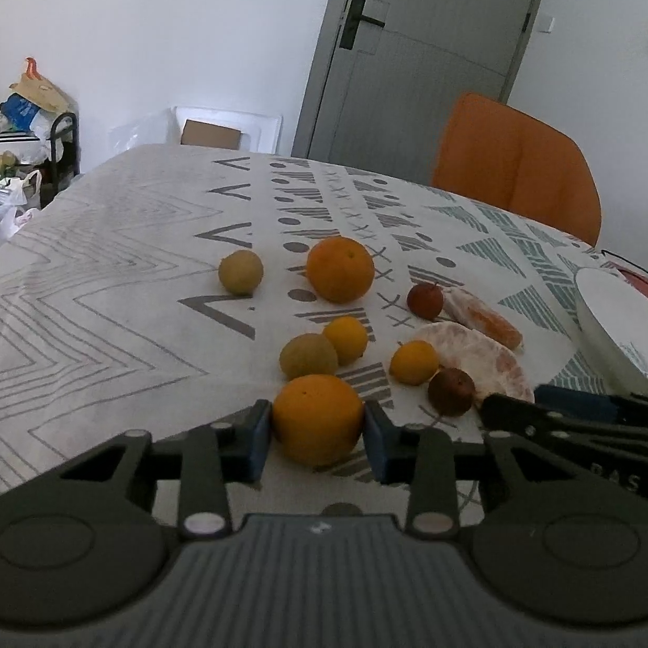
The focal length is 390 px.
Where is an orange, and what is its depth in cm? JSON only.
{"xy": [317, 417], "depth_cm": 13.2}
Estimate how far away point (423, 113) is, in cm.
148.6
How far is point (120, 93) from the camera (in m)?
1.290
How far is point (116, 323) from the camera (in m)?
0.186
